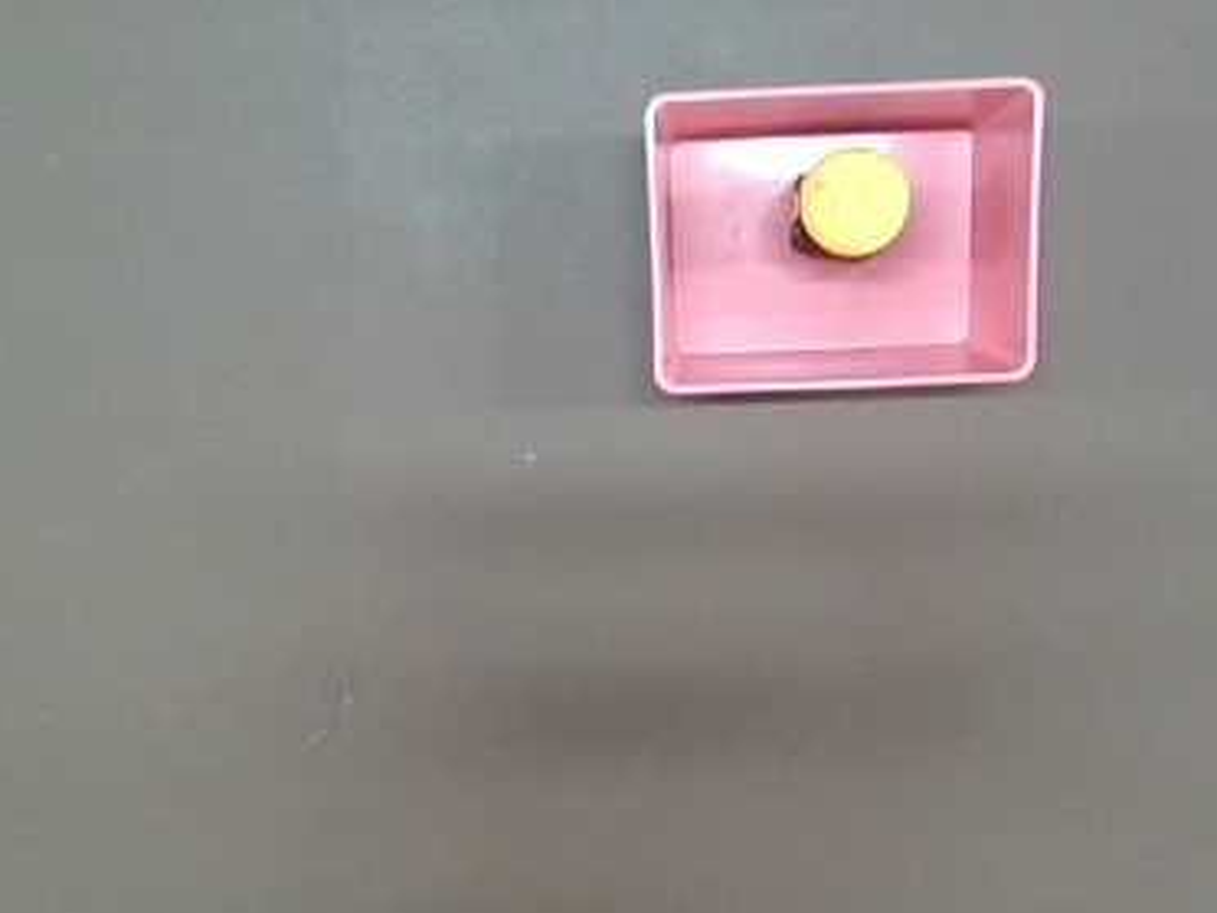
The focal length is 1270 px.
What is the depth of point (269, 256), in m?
0.540
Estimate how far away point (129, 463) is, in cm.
56.2
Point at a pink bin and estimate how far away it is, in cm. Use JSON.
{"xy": [757, 312], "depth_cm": 53.9}
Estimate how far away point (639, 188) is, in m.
0.530
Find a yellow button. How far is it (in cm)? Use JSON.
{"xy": [858, 194], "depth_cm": 45.0}
